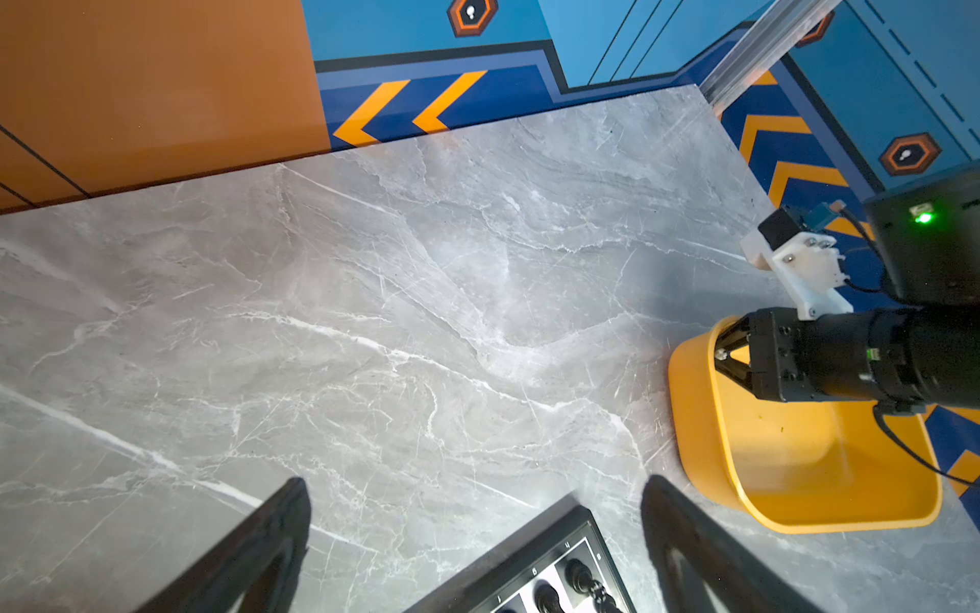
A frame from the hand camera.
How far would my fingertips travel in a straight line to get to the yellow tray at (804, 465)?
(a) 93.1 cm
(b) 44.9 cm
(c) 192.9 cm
b
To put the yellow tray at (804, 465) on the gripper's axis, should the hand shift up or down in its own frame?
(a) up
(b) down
b
